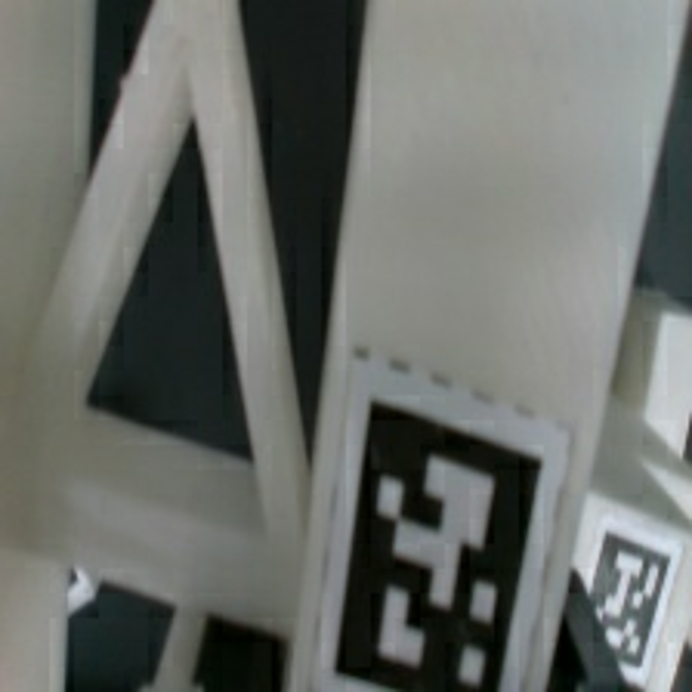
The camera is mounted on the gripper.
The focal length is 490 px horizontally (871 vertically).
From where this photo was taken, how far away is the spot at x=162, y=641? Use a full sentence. The spot at x=162, y=641 appears at a camera distance of 0.231 metres.
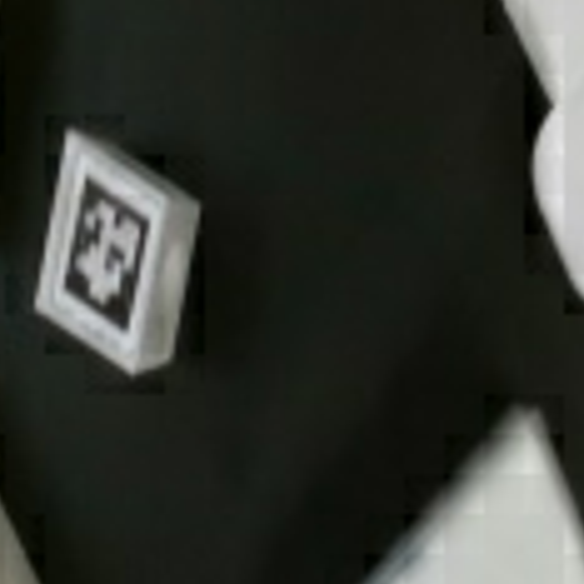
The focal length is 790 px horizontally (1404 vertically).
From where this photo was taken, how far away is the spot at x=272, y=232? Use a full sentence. The spot at x=272, y=232 appears at a camera distance of 0.248 metres.
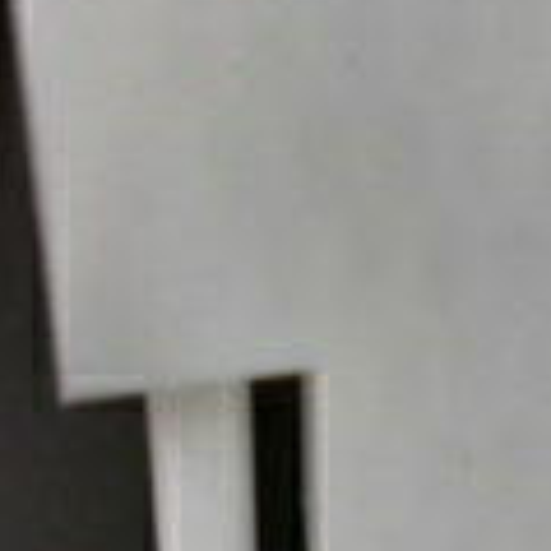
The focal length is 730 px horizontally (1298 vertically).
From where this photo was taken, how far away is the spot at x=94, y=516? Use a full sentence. The spot at x=94, y=516 appears at a camera distance of 0.130 metres.
